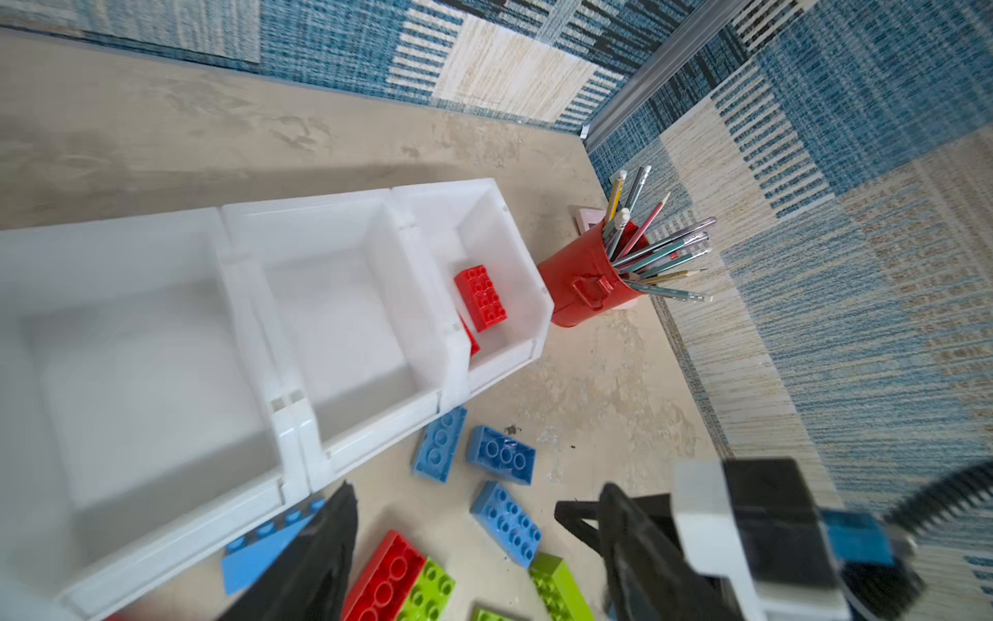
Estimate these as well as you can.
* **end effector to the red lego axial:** 27.5 cm
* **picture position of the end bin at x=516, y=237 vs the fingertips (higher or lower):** higher
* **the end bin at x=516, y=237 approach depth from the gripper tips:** 28.0 cm
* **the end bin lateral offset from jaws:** right by 4.4 cm
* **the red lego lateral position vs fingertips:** right by 0.7 cm
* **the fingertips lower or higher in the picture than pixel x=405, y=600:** higher
